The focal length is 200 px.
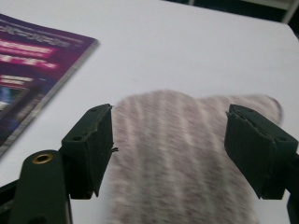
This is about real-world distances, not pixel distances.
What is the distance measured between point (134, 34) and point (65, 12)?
13.6cm

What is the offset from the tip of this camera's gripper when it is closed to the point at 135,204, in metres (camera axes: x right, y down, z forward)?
(-0.021, 0.066, 0.045)

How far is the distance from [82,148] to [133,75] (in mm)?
195

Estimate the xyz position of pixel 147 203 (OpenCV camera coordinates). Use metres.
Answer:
(-0.001, 0.071, 0.159)

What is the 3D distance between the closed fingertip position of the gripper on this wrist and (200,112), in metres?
0.117

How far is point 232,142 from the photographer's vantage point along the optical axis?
0.098m

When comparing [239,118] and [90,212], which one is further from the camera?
[90,212]

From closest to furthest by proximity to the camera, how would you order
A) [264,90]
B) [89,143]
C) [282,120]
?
[89,143] < [282,120] < [264,90]

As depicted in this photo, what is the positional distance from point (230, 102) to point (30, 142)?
210 millimetres

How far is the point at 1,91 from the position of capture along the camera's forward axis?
0.212m

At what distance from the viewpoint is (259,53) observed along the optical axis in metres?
0.309

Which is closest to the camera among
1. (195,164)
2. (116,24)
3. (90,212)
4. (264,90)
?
(90,212)

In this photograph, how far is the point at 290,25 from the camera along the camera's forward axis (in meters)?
1.802

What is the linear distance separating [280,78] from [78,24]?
0.313 meters

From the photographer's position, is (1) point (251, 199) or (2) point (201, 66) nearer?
(1) point (251, 199)

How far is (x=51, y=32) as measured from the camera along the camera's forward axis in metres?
0.291

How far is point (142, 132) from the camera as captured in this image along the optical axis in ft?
0.654

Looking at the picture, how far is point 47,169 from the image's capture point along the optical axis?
2.43 inches

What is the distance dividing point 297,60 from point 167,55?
0.658ft

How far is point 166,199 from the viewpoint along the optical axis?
0.161m

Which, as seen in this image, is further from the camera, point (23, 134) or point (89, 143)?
point (23, 134)

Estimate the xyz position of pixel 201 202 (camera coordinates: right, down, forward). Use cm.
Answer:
(4.1, 7.2, 16.0)

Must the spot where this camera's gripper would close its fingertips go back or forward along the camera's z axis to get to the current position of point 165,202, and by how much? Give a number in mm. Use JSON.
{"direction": "forward", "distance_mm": 47}

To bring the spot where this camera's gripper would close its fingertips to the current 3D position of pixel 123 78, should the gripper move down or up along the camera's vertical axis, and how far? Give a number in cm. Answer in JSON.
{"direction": "up", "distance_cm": 4.8}

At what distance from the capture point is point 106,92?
0.232 m

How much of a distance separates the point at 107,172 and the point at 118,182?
0.042 ft

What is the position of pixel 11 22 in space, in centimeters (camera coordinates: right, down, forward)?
(-19.9, -12.9, 29.5)
